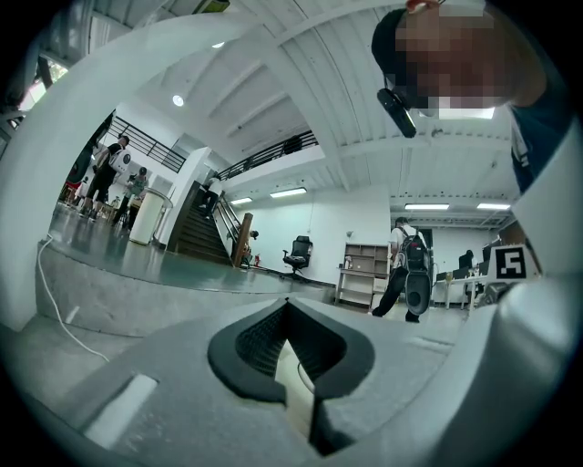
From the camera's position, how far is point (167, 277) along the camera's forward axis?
2.002 feet

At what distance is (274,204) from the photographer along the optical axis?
4.658 meters

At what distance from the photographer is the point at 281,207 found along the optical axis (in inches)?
175.31

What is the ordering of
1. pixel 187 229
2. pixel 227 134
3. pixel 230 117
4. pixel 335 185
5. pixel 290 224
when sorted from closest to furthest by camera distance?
pixel 187 229
pixel 335 185
pixel 290 224
pixel 230 117
pixel 227 134

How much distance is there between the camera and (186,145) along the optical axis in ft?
18.227

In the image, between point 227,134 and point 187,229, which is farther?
point 227,134

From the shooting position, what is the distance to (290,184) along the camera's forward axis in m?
3.944

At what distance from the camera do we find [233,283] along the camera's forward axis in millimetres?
1102

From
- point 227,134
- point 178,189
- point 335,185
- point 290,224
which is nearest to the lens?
point 178,189

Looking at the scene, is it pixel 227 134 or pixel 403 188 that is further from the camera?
pixel 227 134

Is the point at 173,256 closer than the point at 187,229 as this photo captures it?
Yes

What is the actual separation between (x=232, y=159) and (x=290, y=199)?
4915 mm

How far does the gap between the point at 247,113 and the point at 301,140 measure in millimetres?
3841

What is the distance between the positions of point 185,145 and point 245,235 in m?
6.918

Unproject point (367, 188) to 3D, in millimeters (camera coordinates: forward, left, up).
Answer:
(3077, -1951, 1063)

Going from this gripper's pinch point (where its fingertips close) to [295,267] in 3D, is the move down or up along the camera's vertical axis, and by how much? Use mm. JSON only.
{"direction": "down", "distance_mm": 769}

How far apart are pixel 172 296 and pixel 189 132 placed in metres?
7.625

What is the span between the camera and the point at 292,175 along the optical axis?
3530mm

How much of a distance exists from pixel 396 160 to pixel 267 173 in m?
2.919

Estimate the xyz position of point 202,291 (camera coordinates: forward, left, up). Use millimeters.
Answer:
(646, 472, -330)

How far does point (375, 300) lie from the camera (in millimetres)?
1958

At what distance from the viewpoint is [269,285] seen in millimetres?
1536

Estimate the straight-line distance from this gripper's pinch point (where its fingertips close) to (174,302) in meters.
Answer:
0.764

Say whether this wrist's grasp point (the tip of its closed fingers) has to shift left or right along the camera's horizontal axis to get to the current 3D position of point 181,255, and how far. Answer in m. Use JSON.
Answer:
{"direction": "left", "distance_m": 1.668}

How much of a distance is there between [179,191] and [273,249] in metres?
2.810

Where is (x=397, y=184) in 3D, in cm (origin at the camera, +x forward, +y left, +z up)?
(275.2, -263.9, 112.9)

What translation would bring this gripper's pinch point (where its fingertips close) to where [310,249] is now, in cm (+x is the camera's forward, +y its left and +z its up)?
(321.4, -50.8, -39.7)
